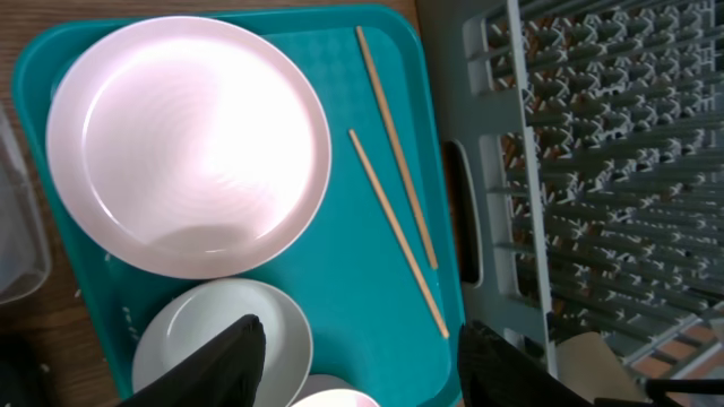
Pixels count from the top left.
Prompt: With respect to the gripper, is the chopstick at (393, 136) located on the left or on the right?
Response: Right.

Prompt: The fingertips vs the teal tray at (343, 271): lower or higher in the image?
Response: Lower.

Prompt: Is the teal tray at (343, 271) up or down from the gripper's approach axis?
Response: Down.

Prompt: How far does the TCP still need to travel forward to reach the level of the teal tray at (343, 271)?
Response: About 20.5 cm.

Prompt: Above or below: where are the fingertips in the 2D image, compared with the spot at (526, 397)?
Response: Above.

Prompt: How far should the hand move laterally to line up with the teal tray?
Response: 1.8 cm left.

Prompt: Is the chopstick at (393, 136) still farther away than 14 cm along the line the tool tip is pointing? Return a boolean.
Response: True

